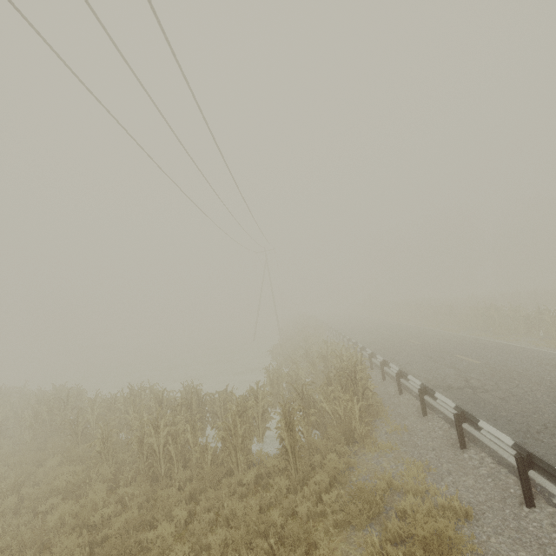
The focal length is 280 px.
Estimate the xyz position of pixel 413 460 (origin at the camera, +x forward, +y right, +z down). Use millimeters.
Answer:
(6727, 3290, 4404)

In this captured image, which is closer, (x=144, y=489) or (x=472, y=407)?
(x=144, y=489)

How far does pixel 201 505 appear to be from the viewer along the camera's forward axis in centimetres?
626

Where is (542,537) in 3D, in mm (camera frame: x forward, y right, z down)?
(4410, 4197, 4114)

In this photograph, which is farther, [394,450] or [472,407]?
[472,407]

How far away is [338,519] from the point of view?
5.37 m

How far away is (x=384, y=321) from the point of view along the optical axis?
34.2 m

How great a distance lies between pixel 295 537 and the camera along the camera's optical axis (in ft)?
16.3

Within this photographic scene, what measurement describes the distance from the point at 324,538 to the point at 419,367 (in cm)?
1056

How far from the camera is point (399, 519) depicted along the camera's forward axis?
5191 mm

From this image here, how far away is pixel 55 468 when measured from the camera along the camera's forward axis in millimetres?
9141

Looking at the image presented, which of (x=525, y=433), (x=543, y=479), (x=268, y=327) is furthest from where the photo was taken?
(x=268, y=327)

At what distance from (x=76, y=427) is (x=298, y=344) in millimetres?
16537

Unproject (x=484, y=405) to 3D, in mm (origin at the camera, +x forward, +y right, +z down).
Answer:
(8578, 6367, 3927)

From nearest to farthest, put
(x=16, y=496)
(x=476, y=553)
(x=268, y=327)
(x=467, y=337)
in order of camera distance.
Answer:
(x=476, y=553)
(x=16, y=496)
(x=467, y=337)
(x=268, y=327)

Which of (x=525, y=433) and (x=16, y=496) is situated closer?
(x=525, y=433)

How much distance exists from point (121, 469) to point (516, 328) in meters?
23.0

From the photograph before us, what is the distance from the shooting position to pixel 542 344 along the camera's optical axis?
14.4m

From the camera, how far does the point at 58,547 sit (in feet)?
17.8

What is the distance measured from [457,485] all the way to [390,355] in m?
11.1

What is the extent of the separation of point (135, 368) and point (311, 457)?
101ft
